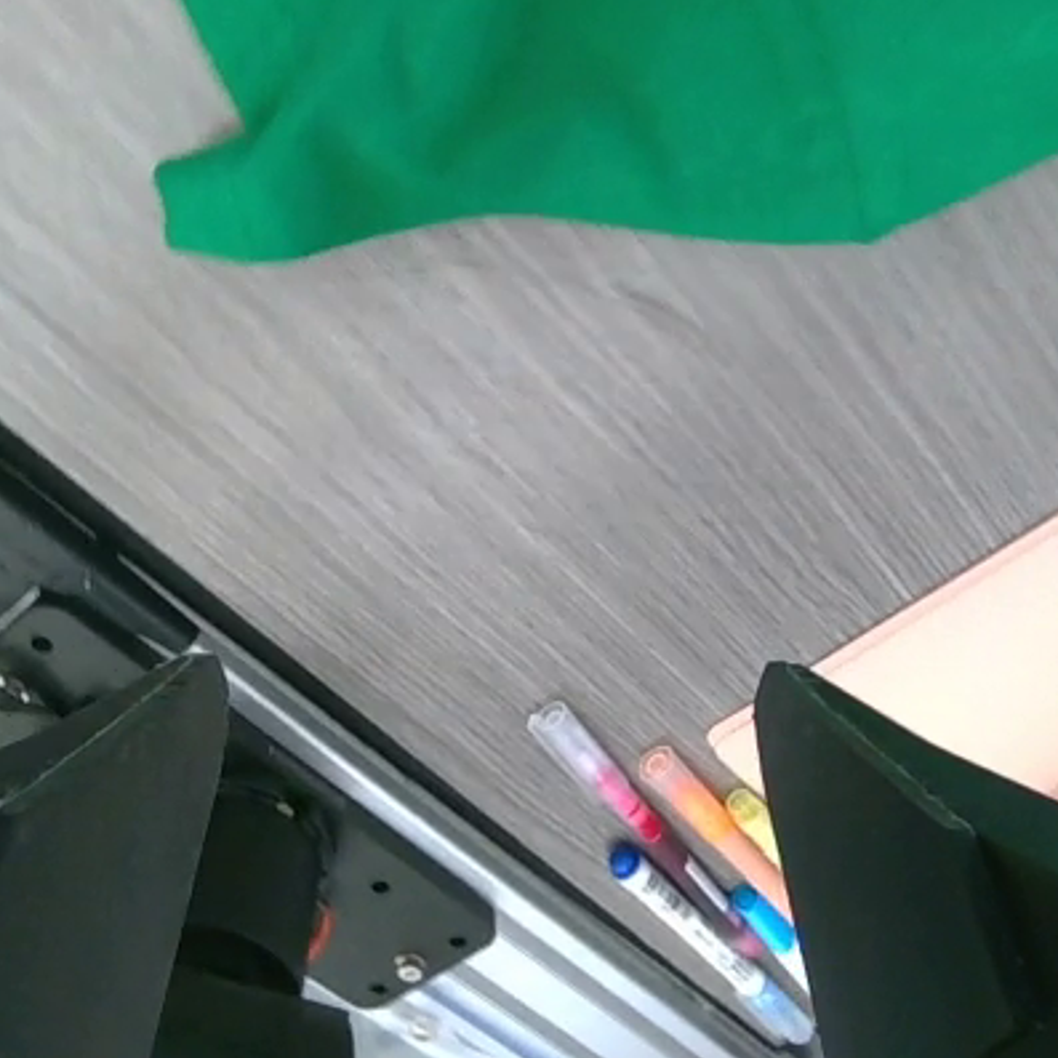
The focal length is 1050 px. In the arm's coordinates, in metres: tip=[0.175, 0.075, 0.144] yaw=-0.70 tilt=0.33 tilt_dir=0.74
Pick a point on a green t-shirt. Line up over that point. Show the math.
Green t-shirt: at (734, 70)
Spot straight below the gripper: (471, 339)
Gap right in the picture ~ 0.059 m
Gap up in the picture ~ 0.064 m
Picture right, in the arm's axes = (cos(yaw), sin(yaw)) = (cos(-0.70), sin(-0.70)) = (0.765, -0.644)
Picture up, in the arm's axes = (-sin(yaw), cos(yaw)) = (0.644, 0.765)
Move = gap right * picture right + gap up * picture up = 0.059 * (0.765, -0.644) + 0.064 * (0.644, 0.765) = (0.086, 0.011) m
Goal = tip + move = (0.175, 0.075) + (0.086, 0.011) = (0.261, 0.086) m
Length of the move = sqrt(0.086**2 + 0.011**2) = 0.087 m
Lined up to begin with (within 0.02 m)? 0.087 >= 0.02, so no
